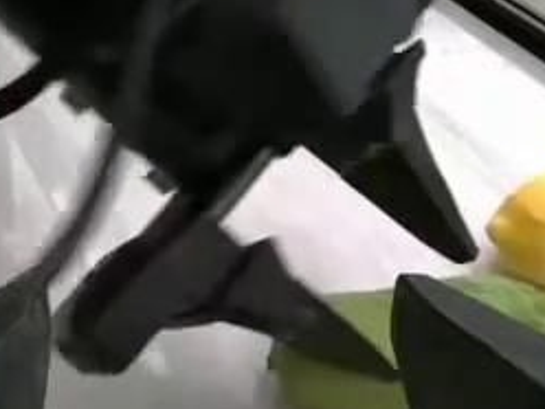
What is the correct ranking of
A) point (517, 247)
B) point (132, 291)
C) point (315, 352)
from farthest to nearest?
point (517, 247) > point (315, 352) > point (132, 291)

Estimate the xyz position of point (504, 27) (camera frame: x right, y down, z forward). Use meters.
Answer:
(0.161, -0.126, 0.536)

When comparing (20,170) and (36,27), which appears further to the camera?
(20,170)

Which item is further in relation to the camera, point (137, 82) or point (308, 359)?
point (308, 359)

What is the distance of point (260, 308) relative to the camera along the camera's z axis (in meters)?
0.230

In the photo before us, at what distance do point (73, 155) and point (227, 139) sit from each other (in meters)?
0.192

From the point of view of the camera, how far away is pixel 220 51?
0.644 ft

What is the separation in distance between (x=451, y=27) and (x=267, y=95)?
1.246ft

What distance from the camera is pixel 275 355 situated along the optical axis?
11.01 inches

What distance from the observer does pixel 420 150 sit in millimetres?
263

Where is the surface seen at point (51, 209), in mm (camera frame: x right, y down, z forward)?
(-112, 3, 349)

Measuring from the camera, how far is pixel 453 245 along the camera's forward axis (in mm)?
277

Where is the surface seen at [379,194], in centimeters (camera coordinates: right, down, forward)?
(3.9, -0.4, 28.1)

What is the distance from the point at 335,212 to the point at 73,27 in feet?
0.645

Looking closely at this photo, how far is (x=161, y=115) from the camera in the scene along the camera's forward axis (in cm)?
21.8

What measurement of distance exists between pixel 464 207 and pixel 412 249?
48 mm

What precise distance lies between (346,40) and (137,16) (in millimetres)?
66

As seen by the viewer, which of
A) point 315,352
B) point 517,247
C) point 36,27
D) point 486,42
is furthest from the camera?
point 486,42

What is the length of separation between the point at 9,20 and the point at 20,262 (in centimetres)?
13.7

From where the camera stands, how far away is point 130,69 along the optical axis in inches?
8.24

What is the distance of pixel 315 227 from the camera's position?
366 mm

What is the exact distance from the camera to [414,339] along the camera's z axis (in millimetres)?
103
